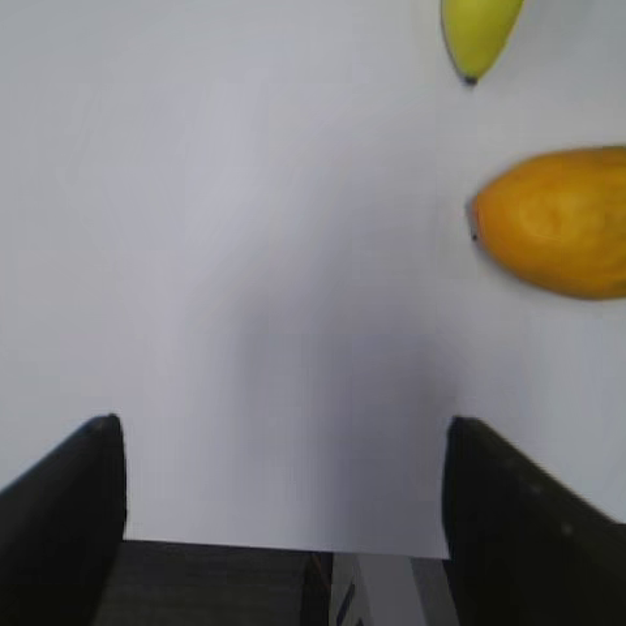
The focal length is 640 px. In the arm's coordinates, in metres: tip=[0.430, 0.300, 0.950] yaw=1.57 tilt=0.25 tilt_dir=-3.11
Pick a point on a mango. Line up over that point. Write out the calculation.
Mango: at (588, 219)
Where the gripper would land: (279, 319)
Error right in the picture ≈ 0.111 m
Error up in the picture ≈ 0.044 m
Picture right, in the arm's axes = (cos(yaw), sin(yaw)) = (cos(1.57), sin(1.57)) = (0.001, 1.000)
Picture up, in the arm's axes = (-sin(yaw), cos(yaw)) = (-1.000, 0.001)
Move = error right * picture right + error up * picture up = 0.111 * (0.001, 1.000) + 0.044 * (-1.000, 0.001) = (-0.044, 0.111) m
Goal = tip + move = (0.430, 0.300) + (-0.044, 0.111) = (0.386, 0.411) m
Distance to move = sqrt((-0.044)^2 + 0.111^2) = 0.119 m
Lined up before the move (within 0.02 m)? 0.119 >= 0.02, so no
